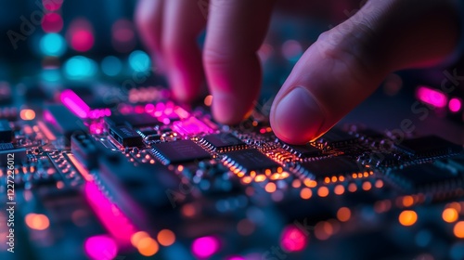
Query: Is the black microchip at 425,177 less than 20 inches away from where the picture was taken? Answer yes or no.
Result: Yes.
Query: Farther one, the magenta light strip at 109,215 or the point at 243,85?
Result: The point at 243,85.
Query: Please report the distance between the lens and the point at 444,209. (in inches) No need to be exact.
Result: 7 inches.
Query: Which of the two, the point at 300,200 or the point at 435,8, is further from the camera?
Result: The point at 435,8.
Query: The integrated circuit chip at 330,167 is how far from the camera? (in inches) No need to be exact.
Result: 8 inches.
